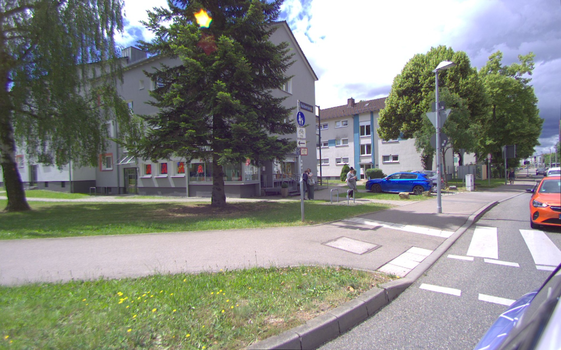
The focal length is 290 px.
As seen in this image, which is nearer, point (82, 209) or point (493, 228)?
point (493, 228)

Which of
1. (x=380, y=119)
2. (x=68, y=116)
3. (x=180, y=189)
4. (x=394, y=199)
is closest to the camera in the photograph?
(x=68, y=116)

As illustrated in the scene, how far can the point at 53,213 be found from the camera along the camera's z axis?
1221 centimetres

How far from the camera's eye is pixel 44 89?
11.6 m

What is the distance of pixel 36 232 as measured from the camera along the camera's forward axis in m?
6.87

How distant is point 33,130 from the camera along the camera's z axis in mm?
13018

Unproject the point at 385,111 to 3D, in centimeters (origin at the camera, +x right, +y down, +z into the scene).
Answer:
(1157, -615, 3097)

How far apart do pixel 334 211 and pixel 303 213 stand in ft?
3.89

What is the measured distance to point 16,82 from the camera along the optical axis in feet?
35.5

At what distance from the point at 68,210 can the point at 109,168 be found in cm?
1314

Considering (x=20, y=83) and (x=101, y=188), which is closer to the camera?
(x=20, y=83)

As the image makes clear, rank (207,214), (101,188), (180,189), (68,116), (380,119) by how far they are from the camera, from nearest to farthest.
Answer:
(207,214)
(68,116)
(180,189)
(101,188)
(380,119)

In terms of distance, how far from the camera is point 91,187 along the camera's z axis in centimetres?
2560

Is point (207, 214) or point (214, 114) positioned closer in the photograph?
point (207, 214)

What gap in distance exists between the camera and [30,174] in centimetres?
2949

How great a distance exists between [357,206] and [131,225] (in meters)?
8.03

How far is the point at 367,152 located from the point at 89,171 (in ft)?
107

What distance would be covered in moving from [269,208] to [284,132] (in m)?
3.30

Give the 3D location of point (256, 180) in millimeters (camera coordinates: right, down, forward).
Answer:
(-1287, 520, 17998)

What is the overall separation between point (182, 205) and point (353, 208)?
8026mm

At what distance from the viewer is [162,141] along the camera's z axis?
9645mm

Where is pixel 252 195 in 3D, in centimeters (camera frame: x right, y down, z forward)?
(-153, 144, 1812)

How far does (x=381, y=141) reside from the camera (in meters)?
38.7
